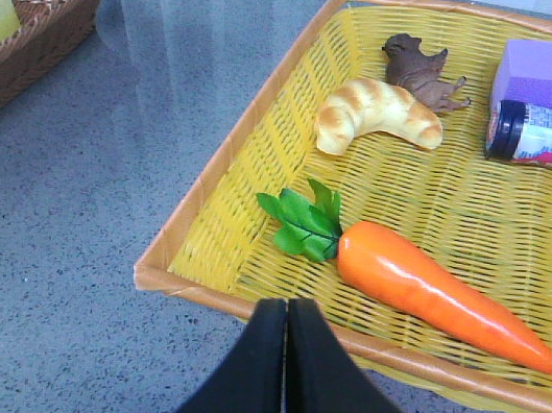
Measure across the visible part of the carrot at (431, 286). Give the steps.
Physical size ≈ 19.0 cm
Edge pixels: (258, 194), (550, 349)
Size in pixels = √((550 − 258)² + (349 − 194)²) = 331 px
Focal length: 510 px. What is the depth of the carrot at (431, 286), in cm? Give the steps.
Distance from the camera = focal length × physical size ÷ size in pixels = 510 × 19.0 ÷ 331 = 29.3 cm
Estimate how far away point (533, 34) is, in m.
0.471
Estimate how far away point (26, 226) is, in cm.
37.5
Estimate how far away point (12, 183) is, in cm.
40.3
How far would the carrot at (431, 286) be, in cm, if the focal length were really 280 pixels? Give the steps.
Distance from the camera = focal length × physical size ÷ size in pixels = 280 × 19.0 ÷ 331 = 16.1 cm
